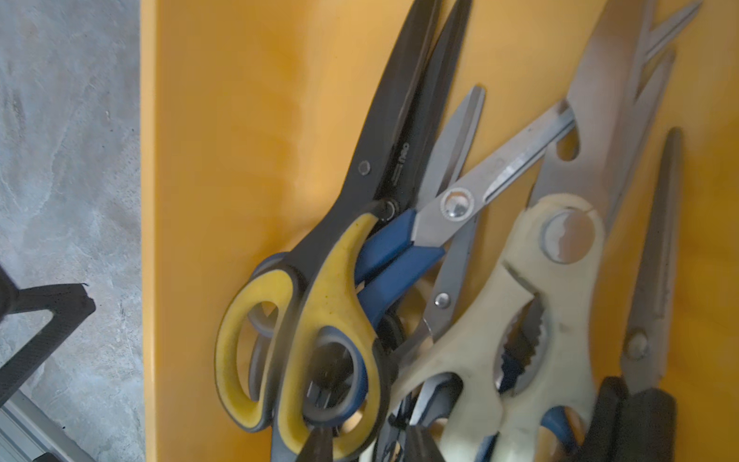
Can you measure the heaped scissors at (336, 302) to the point at (345, 65)?
Options: 7 in | 1 in | 2 in | 4 in
4 in

I want to know how far the point at (424, 153) is from the camera.
Options: 10 in | 5 in
5 in

Tell me if the point at (718, 345) is farther away than the point at (345, 65).
Options: Yes | No
No

Based on this photo, what's the distance between the point at (143, 122) and the point at (382, 14)?
Options: 6 in | 4 in | 9 in | 15 in
4 in

quick q: the heaped scissors at (336, 302) under 2.1 in from the cam?
Options: Yes | No
No

Tell me how far into the scene the point at (720, 85) sits, measured from the camera.
Options: 2 in | 4 in | 1 in
4 in

the point at (663, 317) or the point at (382, 14) nearer to camera
Options: the point at (382, 14) | the point at (663, 317)
the point at (663, 317)

